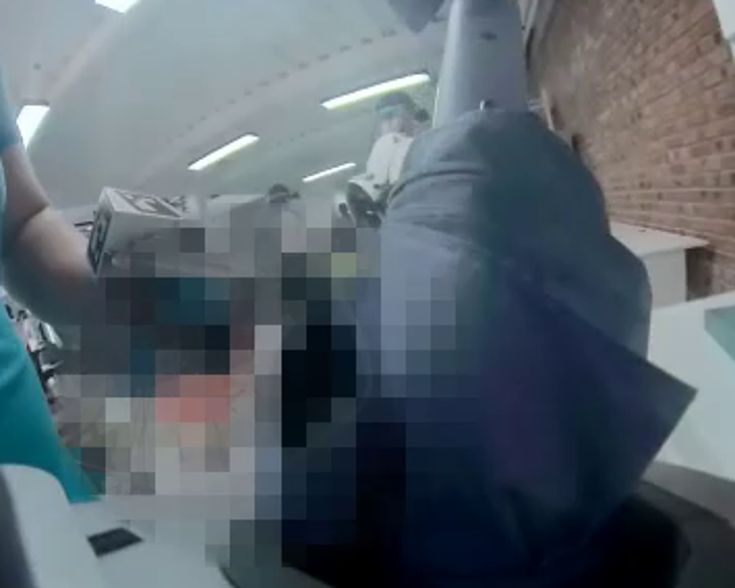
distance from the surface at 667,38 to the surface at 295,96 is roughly 3.471 m
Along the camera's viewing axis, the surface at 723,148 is 0.502 m out.
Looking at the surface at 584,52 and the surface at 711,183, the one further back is the surface at 584,52.
